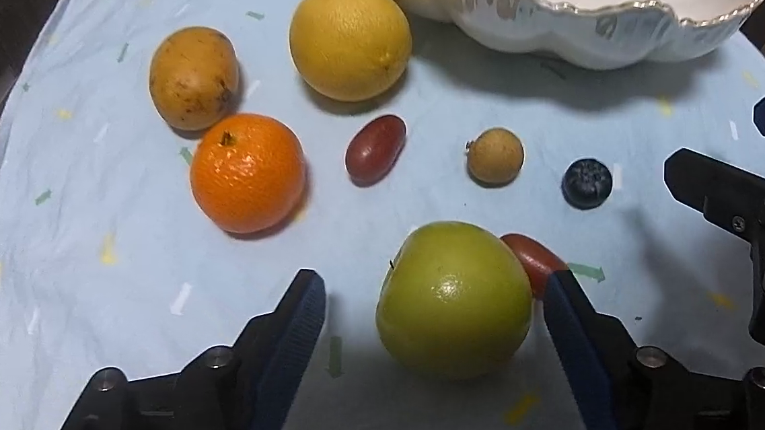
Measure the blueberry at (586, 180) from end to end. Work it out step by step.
Physical span ≈ 2.2 cm
Edges: (586, 158), (586, 210)
Span in the image = 210 − 158 = 52 px
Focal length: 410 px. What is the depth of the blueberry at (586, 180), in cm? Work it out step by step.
Depth = focal length × physical span ÷ span in the image = 410 × 2.2 ÷ 52 = 17.3 cm
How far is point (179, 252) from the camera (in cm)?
14.6
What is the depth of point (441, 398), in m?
0.122
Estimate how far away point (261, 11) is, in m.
0.236
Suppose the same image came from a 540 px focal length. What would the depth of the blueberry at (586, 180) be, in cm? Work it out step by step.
Depth = focal length × physical span ÷ span in the image = 540 × 2.2 ÷ 52 = 22.8 cm
